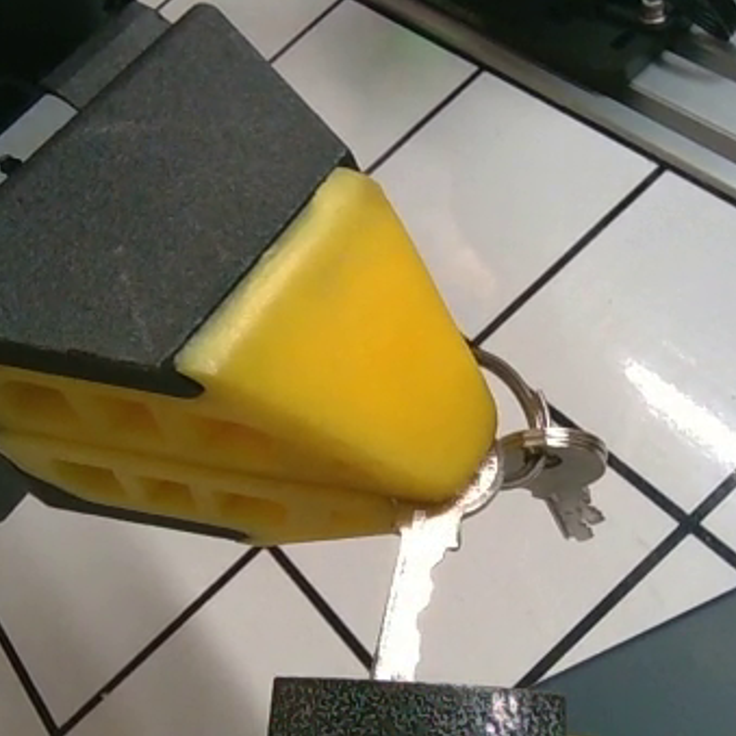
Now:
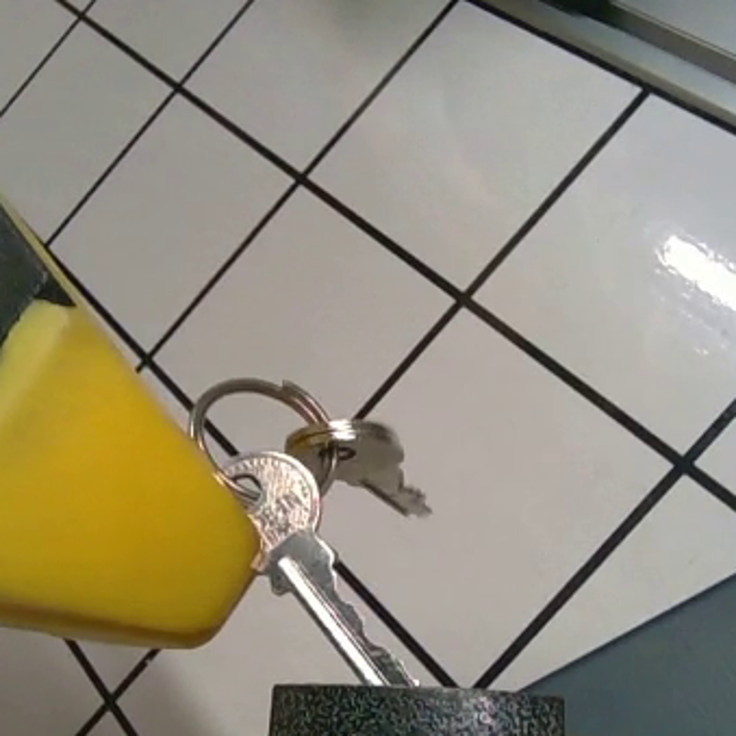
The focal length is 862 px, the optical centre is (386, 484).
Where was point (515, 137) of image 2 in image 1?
[531, 200]
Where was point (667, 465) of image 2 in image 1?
[673, 523]
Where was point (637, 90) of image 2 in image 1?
[653, 166]
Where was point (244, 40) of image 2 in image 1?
hidden
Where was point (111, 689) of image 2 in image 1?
[62, 723]
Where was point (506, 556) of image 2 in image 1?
[501, 607]
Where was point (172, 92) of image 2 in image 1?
hidden
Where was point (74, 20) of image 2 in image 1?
hidden
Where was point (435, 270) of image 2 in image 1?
hidden
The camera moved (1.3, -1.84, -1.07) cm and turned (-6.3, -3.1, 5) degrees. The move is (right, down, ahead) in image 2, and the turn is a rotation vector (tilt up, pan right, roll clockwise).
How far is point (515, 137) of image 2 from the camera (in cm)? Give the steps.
Match in image 1: (531, 200)
Lens distortion: small
Without the rotation = (531, 200) rotated by (6.3, 3.1, -5) degrees = (556, 72)
Disparity in y = 72 − 137 = -65 px
Pixels from centre = 72 − 484 = -412 px
Depth = (focal length × move down − pixels from centre × move ahead) / disparity = (862 × (-1.84) − (-412) × (-1.07)) / (-65) = (-1586.08 − 440.84) / (-65) = -2026.92 / (-65) = 31.2 cm
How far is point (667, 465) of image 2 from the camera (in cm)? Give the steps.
Match in image 1: (673, 523)
Lens distortion: small
Without the rotation = (673, 523) rotated by (6.3, 3.1, -5) degrees = (725, 400)
Disparity in y = 400 − 465 = -65 px
Pixels from centre = 400 − 484 = -84 px
Depth = (focal length × move down − pixels from centre × move ahead) / disparity = (862 × (-1.84) − (-84) × (-1.07)) / (-65) = (-1586.08 − 89.88) / (-65) = -1675.96 / (-65) = 25.8 cm
